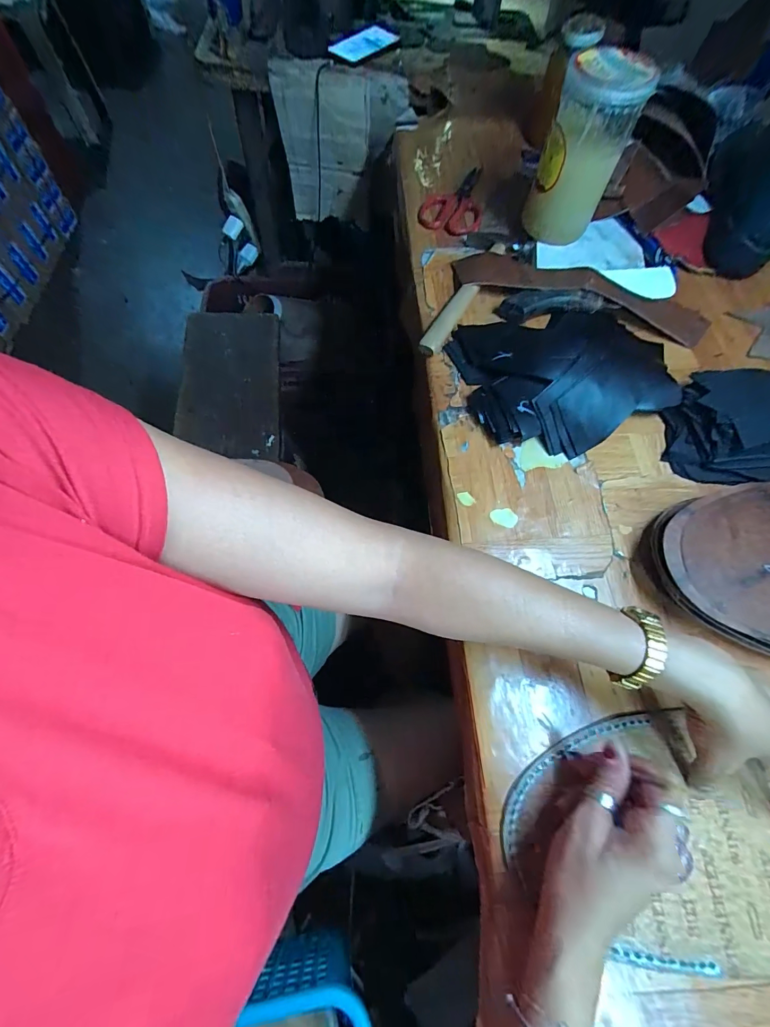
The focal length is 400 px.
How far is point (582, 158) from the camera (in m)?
0.453
